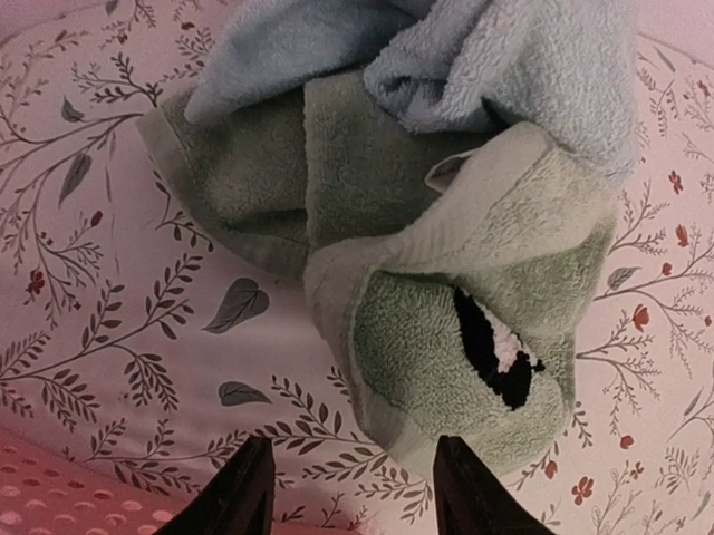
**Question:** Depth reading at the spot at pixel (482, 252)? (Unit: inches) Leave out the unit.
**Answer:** 3.7

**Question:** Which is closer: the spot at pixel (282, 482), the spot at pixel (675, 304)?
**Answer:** spot at pixel (282, 482)

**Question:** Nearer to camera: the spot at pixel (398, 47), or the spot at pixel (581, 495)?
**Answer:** spot at pixel (398, 47)

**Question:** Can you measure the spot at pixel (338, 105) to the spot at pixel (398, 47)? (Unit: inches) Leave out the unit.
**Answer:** 1.3

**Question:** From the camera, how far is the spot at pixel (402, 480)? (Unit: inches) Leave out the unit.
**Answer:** 6.1

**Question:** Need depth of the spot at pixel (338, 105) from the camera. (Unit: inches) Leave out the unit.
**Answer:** 5.4

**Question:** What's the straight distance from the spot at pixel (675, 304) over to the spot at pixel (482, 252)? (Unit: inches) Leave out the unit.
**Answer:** 7.7

